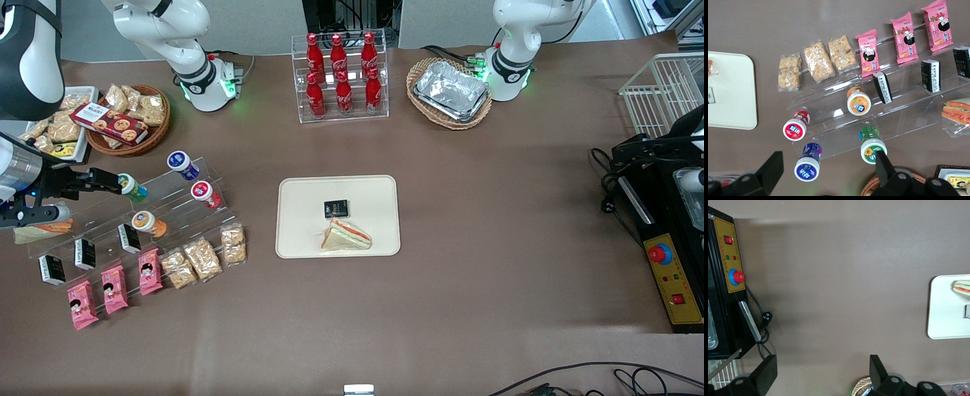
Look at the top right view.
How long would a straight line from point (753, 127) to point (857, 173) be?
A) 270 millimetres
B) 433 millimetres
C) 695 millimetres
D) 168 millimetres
B)
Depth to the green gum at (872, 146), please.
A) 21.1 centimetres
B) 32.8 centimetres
B)
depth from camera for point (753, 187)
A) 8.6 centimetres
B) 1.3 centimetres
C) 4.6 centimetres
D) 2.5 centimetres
A)
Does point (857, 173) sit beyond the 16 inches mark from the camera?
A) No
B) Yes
B)
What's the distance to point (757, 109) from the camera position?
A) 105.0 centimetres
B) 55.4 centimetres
B)
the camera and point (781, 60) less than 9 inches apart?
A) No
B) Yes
A)
